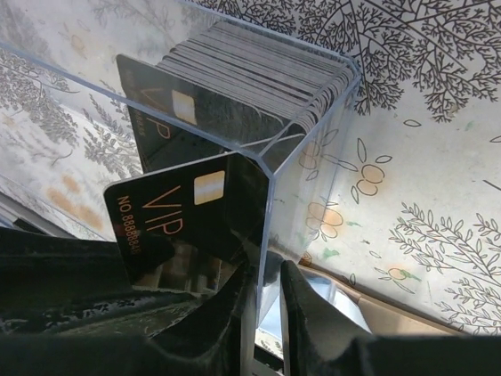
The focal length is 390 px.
- Which side of centre, left or right, is the only one the part of the table cover at [468, 179] is present in?
- right
- Moving sideways, through which edge could the table cover at [468, 179] leave the frame only after the longer trip: right or left?
- left
